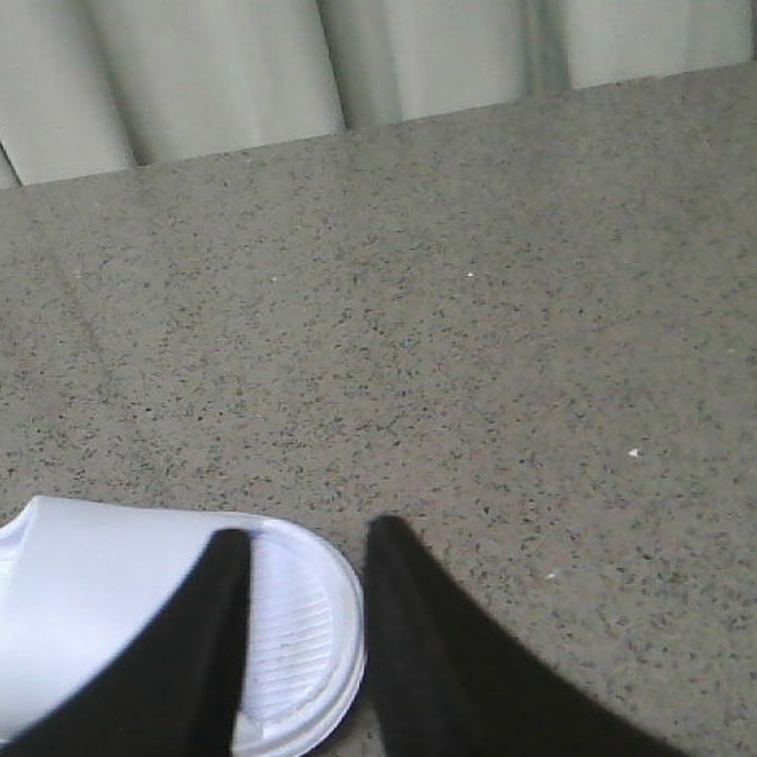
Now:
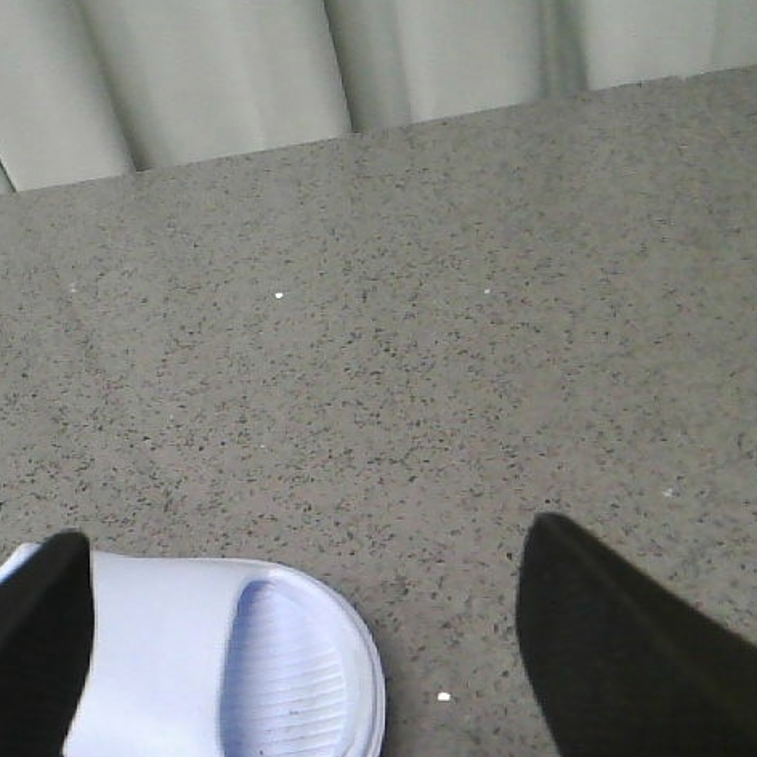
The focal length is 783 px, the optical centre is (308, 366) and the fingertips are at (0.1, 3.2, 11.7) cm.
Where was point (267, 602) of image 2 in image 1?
[261, 550]
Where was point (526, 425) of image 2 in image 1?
[504, 394]
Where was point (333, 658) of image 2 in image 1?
[320, 596]
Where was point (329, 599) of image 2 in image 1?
[319, 546]
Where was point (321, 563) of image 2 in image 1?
[312, 519]
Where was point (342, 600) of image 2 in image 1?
[332, 548]
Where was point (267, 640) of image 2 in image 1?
[261, 583]
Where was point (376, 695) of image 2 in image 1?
[359, 627]
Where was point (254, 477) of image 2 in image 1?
[250, 443]
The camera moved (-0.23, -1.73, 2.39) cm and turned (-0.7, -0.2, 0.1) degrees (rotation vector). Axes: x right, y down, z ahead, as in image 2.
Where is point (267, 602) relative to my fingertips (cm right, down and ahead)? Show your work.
In image 1: (261, 550)
Lens distortion: small
With the camera's turn undone = (261, 550) rotated by (0.7, 0.2, -0.1) degrees = (264, 540)
Disparity in y = 540 - 602 = -62 px
Pixels from centre = 540 - 366 = 174 px
Depth = (focal length × move down - pixels from centre × move ahead) / disparity = (783 × (-1.73) - 174 × 2.39) / (-62) = (-1354.59 - 415.86) / (-62) = -1770.45 / (-62) = 28.6 cm
Right of the camera = (x - centre x) × depth / focal length = (267 - 308) × 28.6 / 783 = -1.5 cm
Down from the camera = (y - centre y) × depth / focal length = (602 - 366) × 28.6 / 783 = 8.6 cm
Offset = (right, down, depth) - fingertips = (-1.5, 8.6, 28.6) - (0.1, 3.2, 11.7) = (-1.6, 5.4, 16.9) cm
Would the fingertips close on that exact spot? no
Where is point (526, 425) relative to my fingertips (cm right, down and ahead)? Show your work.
In image 1: (504, 394)
Lens distortion: small
With the camera's turn undone = (504, 394) rotated by (0.7, 0.2, -0.1) degrees = (507, 384)
Disparity in y = 384 - 425 = -41 px
Pixels from centre = 384 - 366 = 18 px
Depth = (focal length × move down - pixels from centre × move ahead) / disparity = (783 × (-1.73) - 18 × 2.39) / (-41) = (-1354.59 - 43.02) / (-41) = -1397.61 / (-41) = 34.1 cm
Right of the camera = (x - centre x) × depth / focal length = (526 - 308) × 34.1 / 783 = 9.5 cm
Down from the camera = (y - centre y) × depth / focal length = (425 - 366) × 34.1 / 783 = 2.6 cm
Offset = (right, down, depth) - fingertips = (9.5, 2.6, 34.1) - (0.1, 3.2, 11.7) = (9.4, -0.6, 22.4) cm
Would the fingertips close on that exact spot? no
